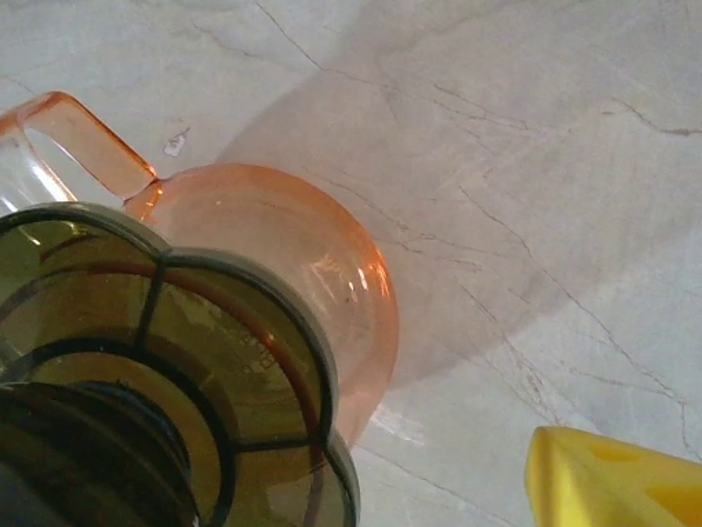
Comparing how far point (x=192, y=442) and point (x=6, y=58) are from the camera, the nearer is point (x=192, y=442).
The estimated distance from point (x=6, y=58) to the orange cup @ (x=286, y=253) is 116 millimetres.
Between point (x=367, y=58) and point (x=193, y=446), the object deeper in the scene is point (x=367, y=58).
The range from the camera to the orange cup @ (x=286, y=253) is 181 millimetres.
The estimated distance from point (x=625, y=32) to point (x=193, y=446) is 164 millimetres.
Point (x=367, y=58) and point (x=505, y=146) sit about 51 millimetres from each other.
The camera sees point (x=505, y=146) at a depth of 172 millimetres.
